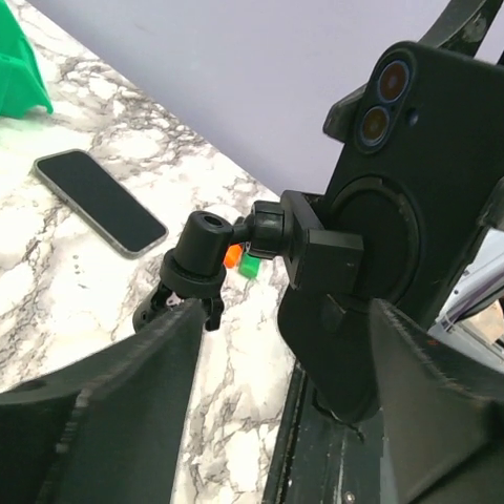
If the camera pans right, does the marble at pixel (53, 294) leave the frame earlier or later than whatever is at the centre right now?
Earlier.
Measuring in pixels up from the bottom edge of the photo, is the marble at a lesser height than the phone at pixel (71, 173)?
Yes.
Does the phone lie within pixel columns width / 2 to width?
No.
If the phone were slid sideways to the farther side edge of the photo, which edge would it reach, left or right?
Right.
